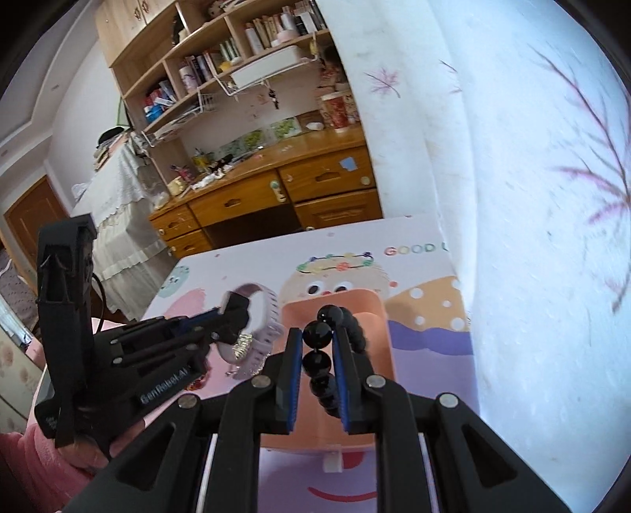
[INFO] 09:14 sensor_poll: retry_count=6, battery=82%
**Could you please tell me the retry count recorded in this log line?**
The retry count recorded in the log line is 6.

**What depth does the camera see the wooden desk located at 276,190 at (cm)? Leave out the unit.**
87

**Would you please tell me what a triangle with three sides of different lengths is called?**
A triangle with three sides of different lengths is called a scalene triangle.

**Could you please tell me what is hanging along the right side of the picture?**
It is a white curtain with a pinkish-purple branch pattern.

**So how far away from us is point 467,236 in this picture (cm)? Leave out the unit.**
23

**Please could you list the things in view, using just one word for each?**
Gripper, beads, watch, tray, table, curtain, desk, shelves, books, door

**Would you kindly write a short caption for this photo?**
A robotic gripper holds a string of shiny black beads above a colourful cartoon-printed tabletop.

